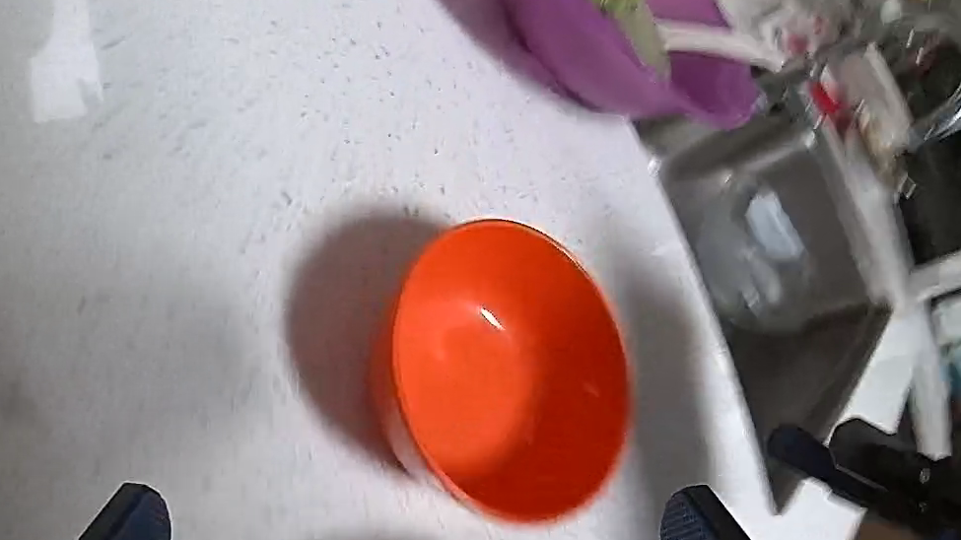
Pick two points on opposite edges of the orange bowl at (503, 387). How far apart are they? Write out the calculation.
Physical span ≈ 11.3 cm
Edge pixels: (450, 492), (569, 254)
Span in pixels = √((569 − 450)² + (492 − 254)²) = 266 px
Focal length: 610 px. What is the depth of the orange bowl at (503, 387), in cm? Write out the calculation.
Distance = focal length × physical span ÷ span in pixels = 610 × 11.3 ÷ 266 = 25.9 cm
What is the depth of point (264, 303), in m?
0.220
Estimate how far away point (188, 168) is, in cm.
21.6
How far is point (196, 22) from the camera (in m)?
0.233
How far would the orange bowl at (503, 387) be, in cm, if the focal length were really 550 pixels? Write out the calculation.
Distance = focal length × physical span ÷ span in pixels = 550 × 11.3 ÷ 266 = 23.4 cm
